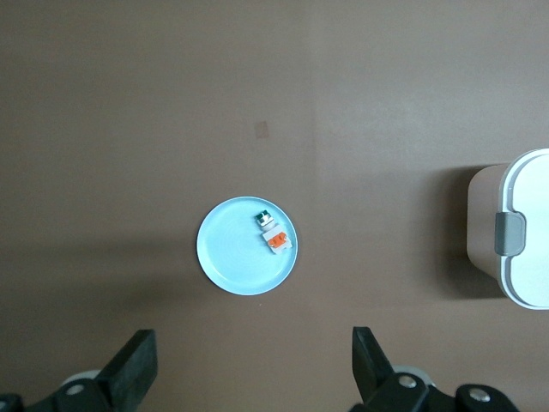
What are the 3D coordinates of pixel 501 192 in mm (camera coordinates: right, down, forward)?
(326, -25, 480)

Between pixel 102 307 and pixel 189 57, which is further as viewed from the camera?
pixel 102 307

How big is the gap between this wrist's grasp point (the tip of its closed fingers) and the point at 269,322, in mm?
502

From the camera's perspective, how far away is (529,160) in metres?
0.467

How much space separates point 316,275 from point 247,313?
0.499ft

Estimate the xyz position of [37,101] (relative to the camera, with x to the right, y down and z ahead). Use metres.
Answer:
(-0.433, -0.195, 0.593)

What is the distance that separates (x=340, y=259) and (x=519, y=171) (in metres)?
0.315

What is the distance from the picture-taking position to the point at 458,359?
0.656 meters

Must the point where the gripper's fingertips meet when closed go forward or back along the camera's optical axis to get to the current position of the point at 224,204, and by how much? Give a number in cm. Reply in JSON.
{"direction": "forward", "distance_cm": 44.4}

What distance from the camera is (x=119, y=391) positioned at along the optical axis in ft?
0.380

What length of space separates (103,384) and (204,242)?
1.673 ft

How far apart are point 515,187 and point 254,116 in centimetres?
42.6

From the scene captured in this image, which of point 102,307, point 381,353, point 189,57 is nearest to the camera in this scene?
point 381,353

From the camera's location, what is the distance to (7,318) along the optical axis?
0.631 m

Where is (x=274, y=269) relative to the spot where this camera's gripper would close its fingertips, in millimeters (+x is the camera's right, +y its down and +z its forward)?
(4, 51, 462)

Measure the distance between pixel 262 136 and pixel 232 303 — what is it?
31.9cm

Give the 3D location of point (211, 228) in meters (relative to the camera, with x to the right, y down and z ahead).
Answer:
(-0.122, 0.035, 0.617)

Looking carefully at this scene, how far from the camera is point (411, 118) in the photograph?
608 millimetres

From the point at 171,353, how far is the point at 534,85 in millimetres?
848

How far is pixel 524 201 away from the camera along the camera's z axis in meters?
0.470

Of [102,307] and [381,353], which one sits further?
[102,307]

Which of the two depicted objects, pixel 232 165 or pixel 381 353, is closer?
pixel 381 353

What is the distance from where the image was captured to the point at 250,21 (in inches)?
23.07

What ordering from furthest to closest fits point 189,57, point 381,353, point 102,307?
point 102,307, point 189,57, point 381,353

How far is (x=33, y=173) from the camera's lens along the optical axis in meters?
0.605

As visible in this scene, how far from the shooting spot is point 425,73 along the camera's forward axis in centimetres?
60.0

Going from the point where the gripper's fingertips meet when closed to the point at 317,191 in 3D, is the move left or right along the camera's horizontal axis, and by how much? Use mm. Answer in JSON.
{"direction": "right", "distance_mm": 85}
